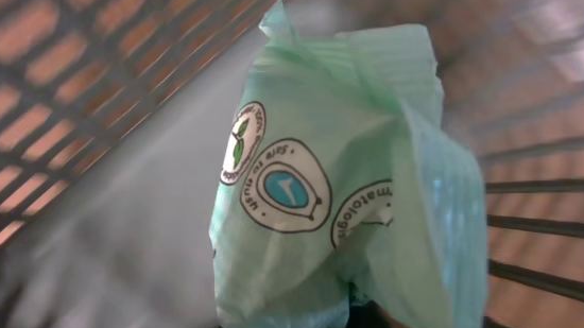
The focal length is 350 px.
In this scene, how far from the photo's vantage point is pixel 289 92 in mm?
79

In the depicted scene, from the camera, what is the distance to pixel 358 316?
0.066 metres

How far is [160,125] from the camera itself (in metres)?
0.273

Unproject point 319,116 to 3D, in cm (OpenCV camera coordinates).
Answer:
(0.6, -1.0, 7.5)

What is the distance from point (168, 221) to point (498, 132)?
27.4 centimetres

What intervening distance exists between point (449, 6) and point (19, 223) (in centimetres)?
32.8

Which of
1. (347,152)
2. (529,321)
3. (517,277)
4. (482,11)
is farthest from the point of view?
(482,11)

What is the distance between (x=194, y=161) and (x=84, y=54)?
0.397 ft

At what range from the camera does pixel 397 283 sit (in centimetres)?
6.7

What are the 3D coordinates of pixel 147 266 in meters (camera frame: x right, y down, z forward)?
(-0.108, 0.077, 0.258)

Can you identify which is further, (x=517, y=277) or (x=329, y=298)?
(x=517, y=277)

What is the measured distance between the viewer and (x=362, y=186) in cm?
7.1

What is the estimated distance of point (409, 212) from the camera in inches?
2.62

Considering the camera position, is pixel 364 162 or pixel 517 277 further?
pixel 517 277

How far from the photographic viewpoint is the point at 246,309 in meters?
0.068

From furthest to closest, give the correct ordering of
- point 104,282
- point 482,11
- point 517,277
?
1. point 104,282
2. point 482,11
3. point 517,277

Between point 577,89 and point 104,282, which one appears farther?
point 104,282

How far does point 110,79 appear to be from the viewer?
0.195 m

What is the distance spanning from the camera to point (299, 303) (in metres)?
0.069

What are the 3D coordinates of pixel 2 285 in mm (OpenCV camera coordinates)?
(-197, 83, 238)

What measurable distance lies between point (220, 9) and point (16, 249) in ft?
0.710

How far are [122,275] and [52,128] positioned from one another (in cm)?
12.0

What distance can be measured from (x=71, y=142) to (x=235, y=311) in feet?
0.631
